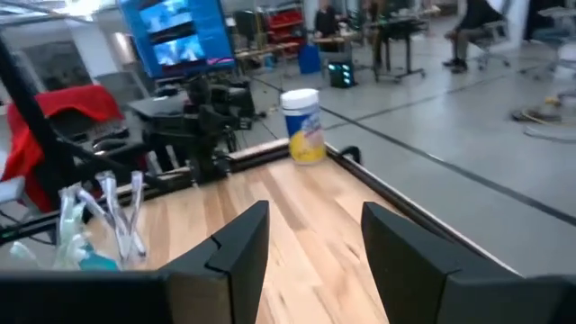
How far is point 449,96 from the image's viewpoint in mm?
3954

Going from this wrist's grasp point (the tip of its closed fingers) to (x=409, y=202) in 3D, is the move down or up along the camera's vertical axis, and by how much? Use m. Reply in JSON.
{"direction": "down", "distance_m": 0.066}

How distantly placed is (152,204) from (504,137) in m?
3.054

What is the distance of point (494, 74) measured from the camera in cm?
448.5

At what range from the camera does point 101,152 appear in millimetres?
1146

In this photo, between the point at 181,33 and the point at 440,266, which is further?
the point at 181,33

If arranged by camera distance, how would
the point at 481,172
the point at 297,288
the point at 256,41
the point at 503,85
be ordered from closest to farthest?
the point at 297,288 → the point at 481,172 → the point at 503,85 → the point at 256,41

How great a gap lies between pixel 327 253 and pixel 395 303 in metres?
0.495

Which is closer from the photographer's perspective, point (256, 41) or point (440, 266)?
point (440, 266)

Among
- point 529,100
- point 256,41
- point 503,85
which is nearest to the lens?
point 529,100

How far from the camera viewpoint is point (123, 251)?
0.605 m

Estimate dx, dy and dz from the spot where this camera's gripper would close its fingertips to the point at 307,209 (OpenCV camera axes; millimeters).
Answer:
(36, 91, 586)

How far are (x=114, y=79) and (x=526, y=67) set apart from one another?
18.621 ft

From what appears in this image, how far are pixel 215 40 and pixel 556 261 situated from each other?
6.392 feet

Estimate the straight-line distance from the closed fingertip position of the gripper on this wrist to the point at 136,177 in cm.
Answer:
57.9

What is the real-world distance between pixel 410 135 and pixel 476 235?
1573mm

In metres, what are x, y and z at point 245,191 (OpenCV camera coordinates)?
(-0.120, 0.079, 0.822)

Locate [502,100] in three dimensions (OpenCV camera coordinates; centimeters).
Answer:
(260.0, -75.9, 349.4)

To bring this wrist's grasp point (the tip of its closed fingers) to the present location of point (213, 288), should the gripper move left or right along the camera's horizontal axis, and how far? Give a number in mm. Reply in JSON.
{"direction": "left", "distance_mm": 24}

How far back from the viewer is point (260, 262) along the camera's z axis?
8.9cm

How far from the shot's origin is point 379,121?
3578 mm

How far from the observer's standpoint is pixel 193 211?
2.520 feet

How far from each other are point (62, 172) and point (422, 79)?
5.267m

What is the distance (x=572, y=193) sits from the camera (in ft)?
6.066

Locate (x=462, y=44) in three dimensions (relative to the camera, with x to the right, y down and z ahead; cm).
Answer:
(290.4, -197.5, 481.3)

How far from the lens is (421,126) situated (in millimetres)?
3240

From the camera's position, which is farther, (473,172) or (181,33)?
(473,172)
